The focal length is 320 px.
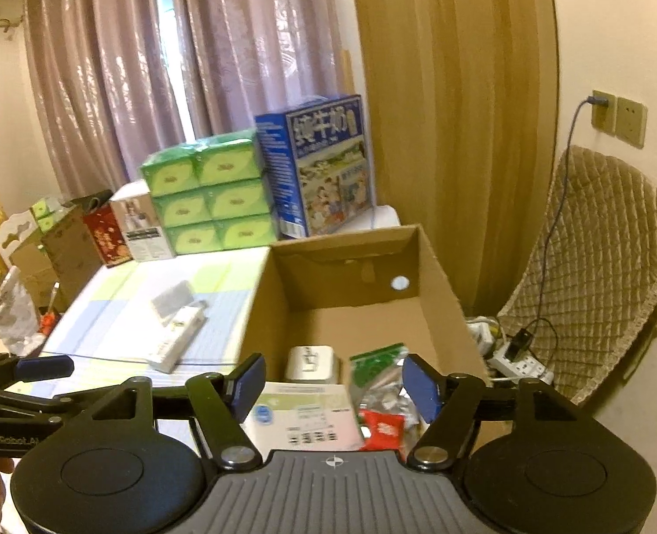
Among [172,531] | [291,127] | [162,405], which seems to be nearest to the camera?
[172,531]

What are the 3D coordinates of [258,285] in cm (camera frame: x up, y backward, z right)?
(-2.1, -38.7, -8.3)

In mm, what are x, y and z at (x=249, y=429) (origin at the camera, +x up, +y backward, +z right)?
(-121, -221, -60)

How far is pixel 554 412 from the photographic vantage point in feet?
0.210

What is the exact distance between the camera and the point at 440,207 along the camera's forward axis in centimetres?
80.8

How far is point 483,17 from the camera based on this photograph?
0.528 metres

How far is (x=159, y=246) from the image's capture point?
73.0cm

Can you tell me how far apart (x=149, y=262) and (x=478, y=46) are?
0.956 meters

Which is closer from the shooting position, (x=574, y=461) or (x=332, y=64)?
(x=574, y=461)

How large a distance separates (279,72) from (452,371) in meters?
1.461

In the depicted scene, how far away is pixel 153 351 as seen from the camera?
462 millimetres

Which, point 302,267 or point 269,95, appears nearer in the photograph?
point 302,267

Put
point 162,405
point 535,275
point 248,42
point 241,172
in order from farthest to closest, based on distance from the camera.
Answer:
point 248,42, point 535,275, point 241,172, point 162,405

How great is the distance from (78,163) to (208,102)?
100.5 cm

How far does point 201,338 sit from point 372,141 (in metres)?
0.553

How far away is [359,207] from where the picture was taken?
2.548 feet

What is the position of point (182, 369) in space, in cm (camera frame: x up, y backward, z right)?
(-15.7, -46.2, -22.8)

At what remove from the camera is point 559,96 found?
2.008 feet

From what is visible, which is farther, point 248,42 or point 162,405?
point 248,42

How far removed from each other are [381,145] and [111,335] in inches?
28.26

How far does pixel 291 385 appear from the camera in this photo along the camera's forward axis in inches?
10.89

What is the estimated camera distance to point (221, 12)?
3.749 feet
